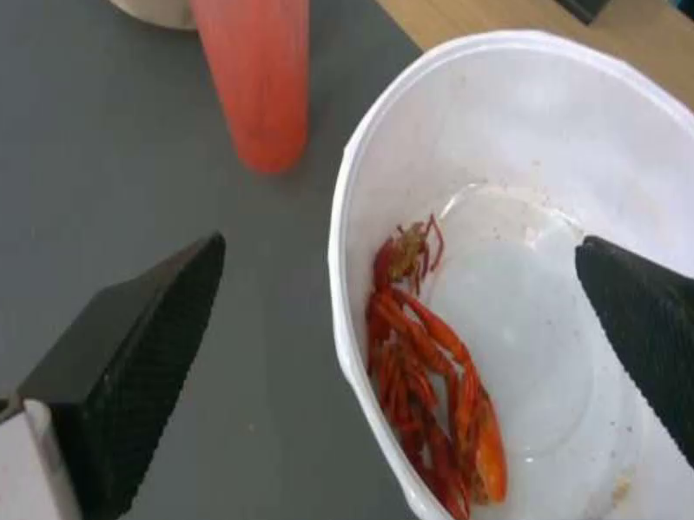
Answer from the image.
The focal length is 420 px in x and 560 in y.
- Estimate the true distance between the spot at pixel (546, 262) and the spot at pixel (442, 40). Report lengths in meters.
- 0.18 m
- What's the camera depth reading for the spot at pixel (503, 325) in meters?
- 0.28 m
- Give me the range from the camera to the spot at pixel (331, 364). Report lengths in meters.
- 0.27 m
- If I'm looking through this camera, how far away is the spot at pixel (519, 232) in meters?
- 0.31 m
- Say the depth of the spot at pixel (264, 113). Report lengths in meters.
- 0.27 m
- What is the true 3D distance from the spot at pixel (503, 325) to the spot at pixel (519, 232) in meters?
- 0.06 m
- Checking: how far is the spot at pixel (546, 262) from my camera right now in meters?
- 0.30 m
